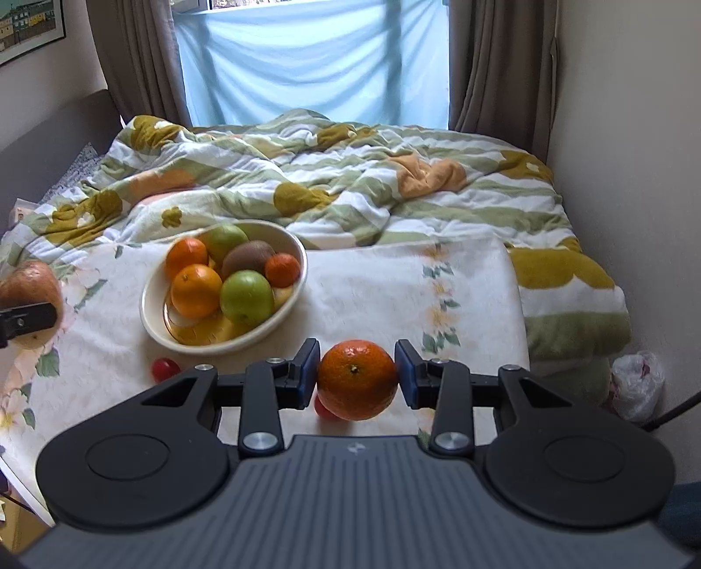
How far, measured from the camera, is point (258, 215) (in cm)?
77.1

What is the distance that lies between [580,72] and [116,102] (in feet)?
6.675

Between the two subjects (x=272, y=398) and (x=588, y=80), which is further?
(x=588, y=80)

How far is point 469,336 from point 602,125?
85.9cm

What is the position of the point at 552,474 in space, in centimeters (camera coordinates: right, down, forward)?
(3.5, 3.6, 4.1)

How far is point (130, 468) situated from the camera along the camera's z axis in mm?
40

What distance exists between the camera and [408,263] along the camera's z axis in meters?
0.378

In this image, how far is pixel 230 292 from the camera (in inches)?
11.21

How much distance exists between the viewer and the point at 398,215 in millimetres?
774

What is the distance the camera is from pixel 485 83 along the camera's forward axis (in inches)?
41.45

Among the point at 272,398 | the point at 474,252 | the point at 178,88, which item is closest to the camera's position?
the point at 272,398

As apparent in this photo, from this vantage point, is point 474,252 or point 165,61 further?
point 165,61

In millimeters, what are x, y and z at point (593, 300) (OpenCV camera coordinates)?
(375, 50, 411)

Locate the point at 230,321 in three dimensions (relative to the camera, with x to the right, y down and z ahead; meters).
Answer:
(-0.126, 0.053, 0.313)

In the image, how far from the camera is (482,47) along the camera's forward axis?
940 mm

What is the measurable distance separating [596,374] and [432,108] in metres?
1.278

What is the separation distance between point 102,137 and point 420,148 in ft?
4.938

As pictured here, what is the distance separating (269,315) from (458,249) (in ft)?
0.752

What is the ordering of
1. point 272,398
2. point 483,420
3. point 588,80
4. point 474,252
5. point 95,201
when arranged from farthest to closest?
point 95,201
point 588,80
point 474,252
point 483,420
point 272,398

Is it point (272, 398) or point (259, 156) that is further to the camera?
point (259, 156)

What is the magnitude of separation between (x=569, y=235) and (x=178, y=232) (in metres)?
0.947

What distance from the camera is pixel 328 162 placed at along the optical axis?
0.978 m

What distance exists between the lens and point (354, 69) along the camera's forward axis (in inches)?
49.19
